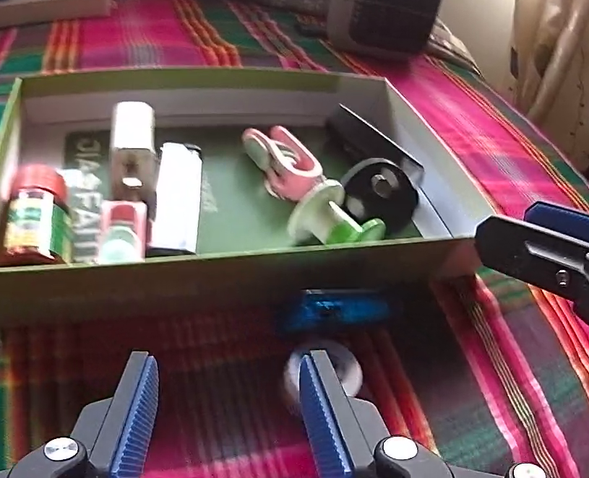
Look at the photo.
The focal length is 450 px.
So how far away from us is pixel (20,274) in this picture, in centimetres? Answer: I'd estimate 12.5 centimetres.
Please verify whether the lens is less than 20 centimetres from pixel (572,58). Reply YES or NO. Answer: NO
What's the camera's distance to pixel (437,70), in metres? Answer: It's 0.476 metres away.
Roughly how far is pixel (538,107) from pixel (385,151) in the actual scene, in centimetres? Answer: ~45.3 centimetres
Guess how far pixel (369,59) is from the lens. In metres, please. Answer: That's 0.427 metres.
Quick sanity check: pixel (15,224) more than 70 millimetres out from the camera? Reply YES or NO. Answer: YES
